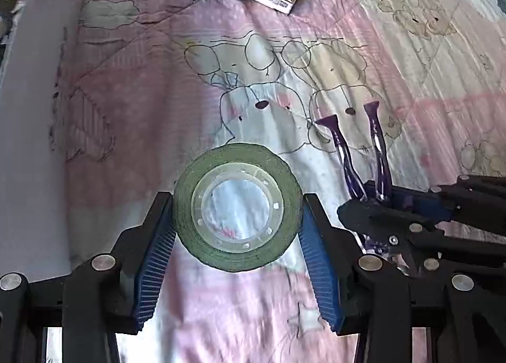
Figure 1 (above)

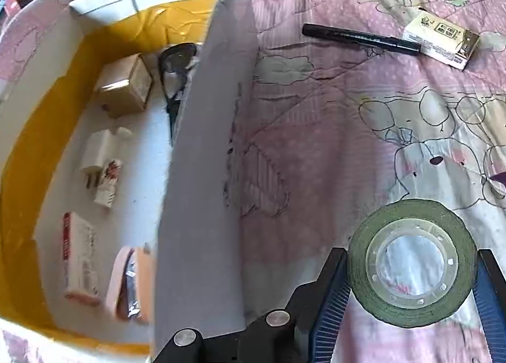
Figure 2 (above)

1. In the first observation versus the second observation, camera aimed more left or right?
right
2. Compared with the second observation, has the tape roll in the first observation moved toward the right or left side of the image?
left
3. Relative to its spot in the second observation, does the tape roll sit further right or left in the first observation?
left
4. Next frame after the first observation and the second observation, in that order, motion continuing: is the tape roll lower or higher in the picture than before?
lower
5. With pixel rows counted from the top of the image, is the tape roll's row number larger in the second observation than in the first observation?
yes
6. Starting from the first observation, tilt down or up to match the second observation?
up
